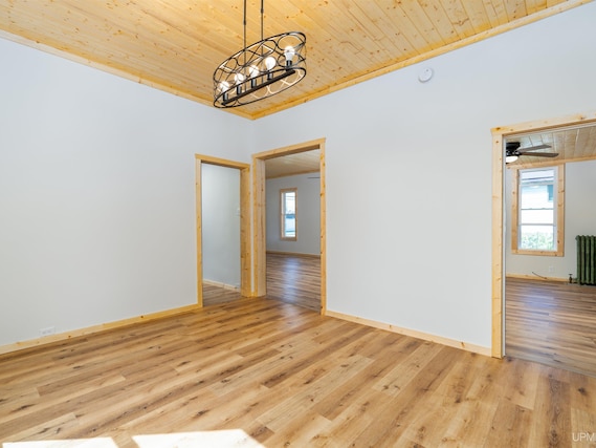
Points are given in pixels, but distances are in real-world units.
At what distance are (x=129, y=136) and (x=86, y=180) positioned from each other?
0.73 m

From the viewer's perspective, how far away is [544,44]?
2508mm

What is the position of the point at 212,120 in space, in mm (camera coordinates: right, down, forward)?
(-1288, -1553, 4419)

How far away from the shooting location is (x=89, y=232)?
328 cm

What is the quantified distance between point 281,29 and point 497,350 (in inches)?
141

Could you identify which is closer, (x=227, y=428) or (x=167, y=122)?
(x=227, y=428)

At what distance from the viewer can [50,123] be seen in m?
3.04

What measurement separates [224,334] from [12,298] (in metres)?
2.04

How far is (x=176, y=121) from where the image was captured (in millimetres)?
4020

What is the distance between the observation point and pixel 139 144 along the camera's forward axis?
12.1ft

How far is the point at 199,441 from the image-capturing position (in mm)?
1670

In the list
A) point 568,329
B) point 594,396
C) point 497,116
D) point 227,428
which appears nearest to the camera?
point 227,428

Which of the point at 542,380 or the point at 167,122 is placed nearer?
the point at 542,380

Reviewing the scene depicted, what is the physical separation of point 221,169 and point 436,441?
495 cm

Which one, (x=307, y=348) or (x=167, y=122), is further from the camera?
(x=167, y=122)

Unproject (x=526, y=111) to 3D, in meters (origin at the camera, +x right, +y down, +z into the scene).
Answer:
(2.01, -0.99, 2.60)

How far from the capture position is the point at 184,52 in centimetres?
316

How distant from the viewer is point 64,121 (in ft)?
10.3

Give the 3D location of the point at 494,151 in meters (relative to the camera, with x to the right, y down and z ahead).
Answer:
(1.82, -0.67, 2.73)

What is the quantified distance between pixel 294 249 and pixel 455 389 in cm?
826

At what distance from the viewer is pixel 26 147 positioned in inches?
114

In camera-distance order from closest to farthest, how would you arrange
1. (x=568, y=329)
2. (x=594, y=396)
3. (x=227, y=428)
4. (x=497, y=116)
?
(x=227, y=428) < (x=594, y=396) < (x=497, y=116) < (x=568, y=329)

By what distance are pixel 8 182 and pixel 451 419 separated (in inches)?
164
